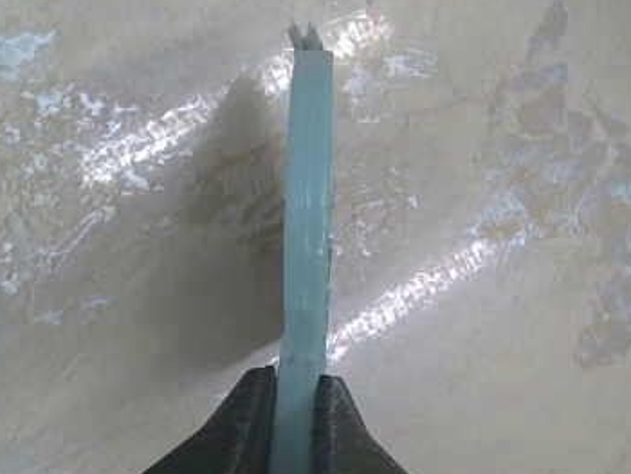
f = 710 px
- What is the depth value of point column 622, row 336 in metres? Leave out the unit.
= 0.340
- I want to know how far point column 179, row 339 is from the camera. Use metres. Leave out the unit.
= 0.272
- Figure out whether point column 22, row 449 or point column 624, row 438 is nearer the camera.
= point column 22, row 449
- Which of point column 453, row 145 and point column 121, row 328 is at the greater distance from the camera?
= point column 453, row 145
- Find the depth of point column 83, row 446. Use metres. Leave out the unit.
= 0.260
